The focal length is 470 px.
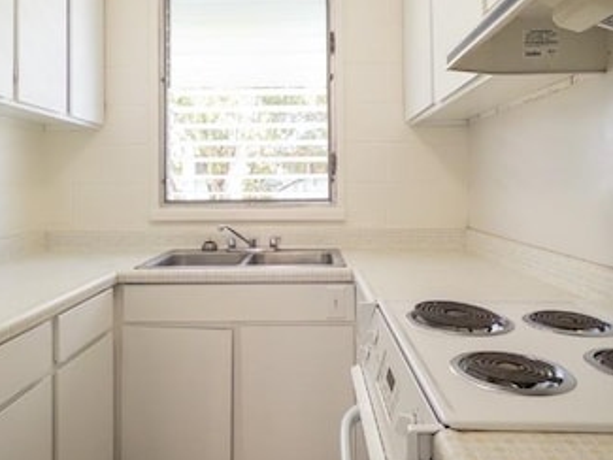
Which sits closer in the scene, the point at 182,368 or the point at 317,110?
the point at 182,368

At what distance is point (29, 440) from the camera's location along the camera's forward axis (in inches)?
50.1

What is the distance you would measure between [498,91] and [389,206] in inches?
35.5

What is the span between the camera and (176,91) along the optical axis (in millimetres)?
2322

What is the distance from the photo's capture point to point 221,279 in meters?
1.84

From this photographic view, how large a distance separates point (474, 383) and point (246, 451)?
1.35 m

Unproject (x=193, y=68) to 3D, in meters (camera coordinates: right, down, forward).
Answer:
(-0.59, -0.84, 2.31)

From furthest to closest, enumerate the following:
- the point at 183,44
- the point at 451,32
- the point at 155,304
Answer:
the point at 183,44
the point at 155,304
the point at 451,32

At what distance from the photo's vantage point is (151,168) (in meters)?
2.32

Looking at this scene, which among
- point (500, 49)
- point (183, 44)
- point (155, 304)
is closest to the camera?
point (500, 49)

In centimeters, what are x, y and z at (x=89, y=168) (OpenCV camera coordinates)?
(-110, -33, 231)

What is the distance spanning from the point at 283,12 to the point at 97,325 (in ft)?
5.56

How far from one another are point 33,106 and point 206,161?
87 centimetres

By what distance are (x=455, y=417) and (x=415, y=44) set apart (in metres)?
1.68

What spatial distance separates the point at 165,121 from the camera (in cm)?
233

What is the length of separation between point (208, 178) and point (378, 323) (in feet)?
4.68

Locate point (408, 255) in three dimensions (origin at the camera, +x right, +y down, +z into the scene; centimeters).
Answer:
(46, 10, 216)

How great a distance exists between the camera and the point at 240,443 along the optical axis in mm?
1895

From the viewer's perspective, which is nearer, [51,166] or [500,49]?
[500,49]

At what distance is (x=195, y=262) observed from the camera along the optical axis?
2271mm

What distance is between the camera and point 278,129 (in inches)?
91.8

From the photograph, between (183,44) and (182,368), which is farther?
(183,44)

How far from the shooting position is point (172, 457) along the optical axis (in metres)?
1.88
